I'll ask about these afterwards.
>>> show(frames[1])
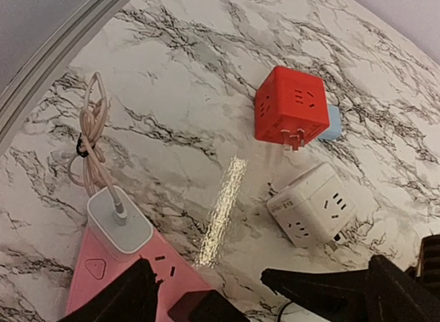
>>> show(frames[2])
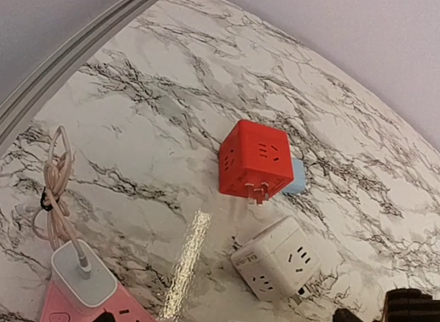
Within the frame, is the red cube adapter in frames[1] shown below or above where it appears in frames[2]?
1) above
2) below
1
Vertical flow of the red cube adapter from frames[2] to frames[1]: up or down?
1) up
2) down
1
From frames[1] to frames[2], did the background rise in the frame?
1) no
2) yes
1
